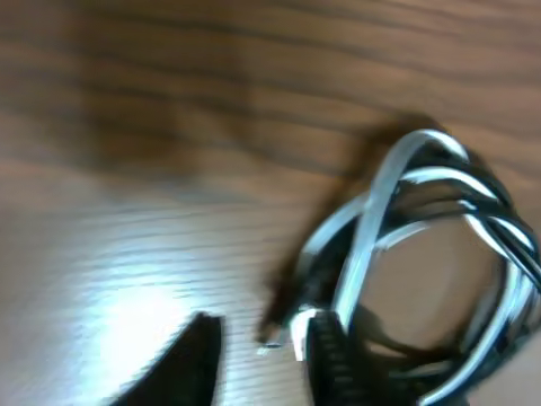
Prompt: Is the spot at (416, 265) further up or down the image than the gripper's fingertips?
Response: up

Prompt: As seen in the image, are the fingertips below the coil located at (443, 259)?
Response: yes

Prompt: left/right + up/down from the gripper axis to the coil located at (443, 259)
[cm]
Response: 9.1 cm to the right, 3.5 cm down

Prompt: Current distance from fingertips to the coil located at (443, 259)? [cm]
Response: around 12.9 cm

